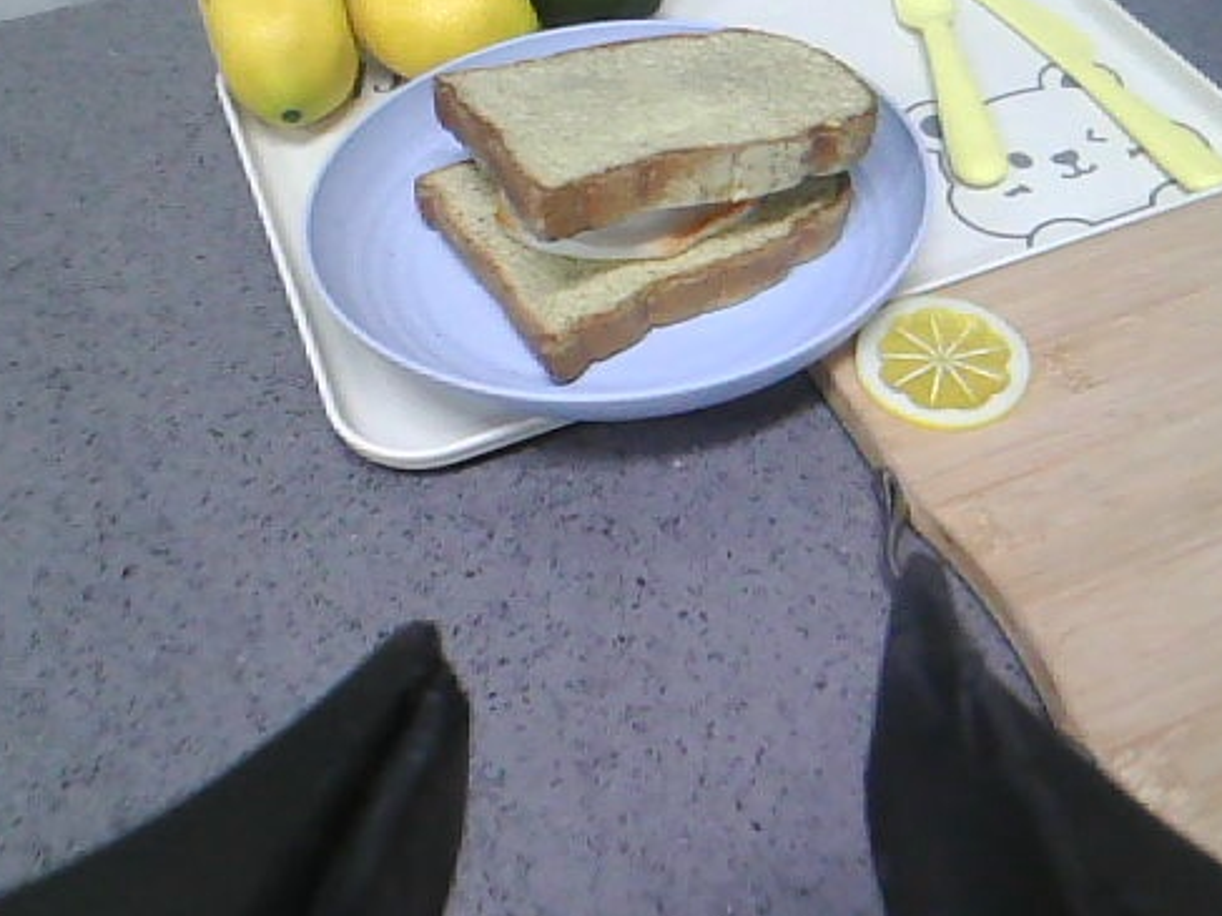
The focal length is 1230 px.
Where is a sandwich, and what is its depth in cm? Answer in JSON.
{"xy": [646, 181], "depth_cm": 38.9}
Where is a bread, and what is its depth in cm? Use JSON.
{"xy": [605, 131], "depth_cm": 40.3}
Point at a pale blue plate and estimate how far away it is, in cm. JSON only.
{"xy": [395, 282], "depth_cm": 44.4}
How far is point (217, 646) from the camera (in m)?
0.371
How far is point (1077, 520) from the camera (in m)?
0.370
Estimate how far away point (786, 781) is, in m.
0.338
